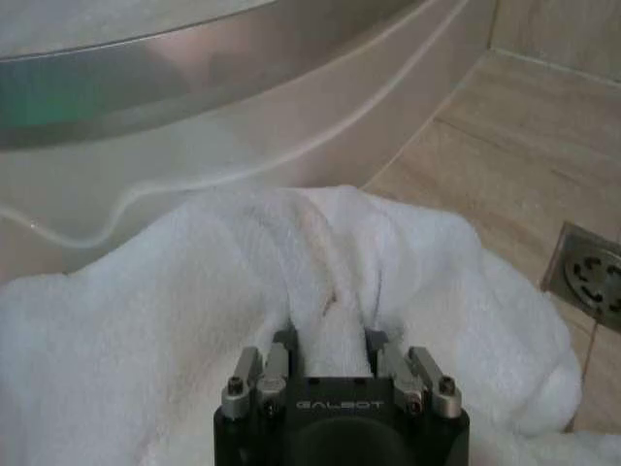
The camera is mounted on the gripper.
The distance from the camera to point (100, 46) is 259 millimeters.
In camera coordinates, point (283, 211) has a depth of 249 millimeters.
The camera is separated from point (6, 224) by 241 millimeters.
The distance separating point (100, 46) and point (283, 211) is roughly 186 millimeters.
